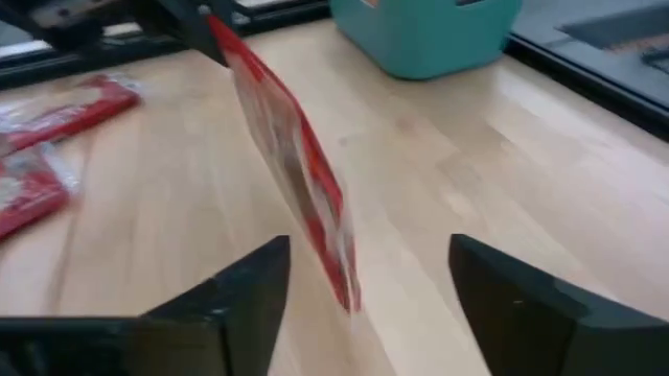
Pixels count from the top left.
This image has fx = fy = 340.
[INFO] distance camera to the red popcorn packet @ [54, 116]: 36.8 cm.
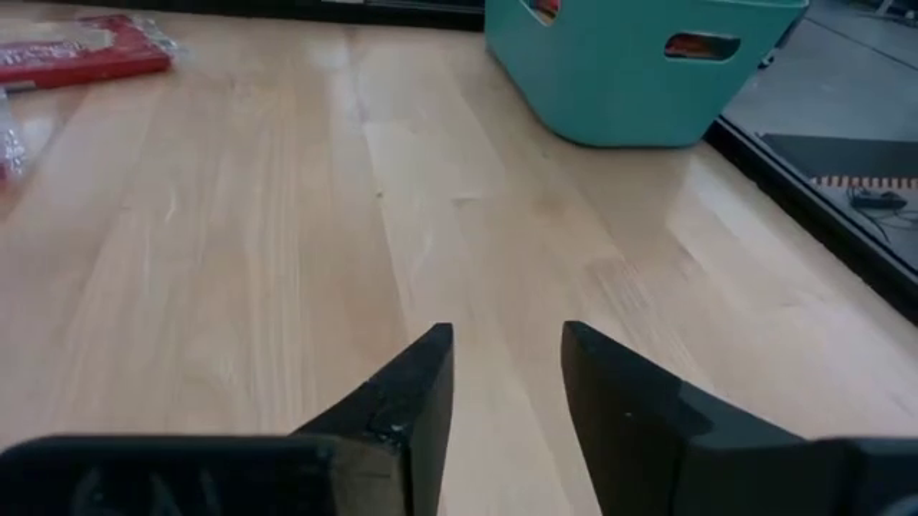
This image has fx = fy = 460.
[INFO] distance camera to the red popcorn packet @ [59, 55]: 32.5 cm.
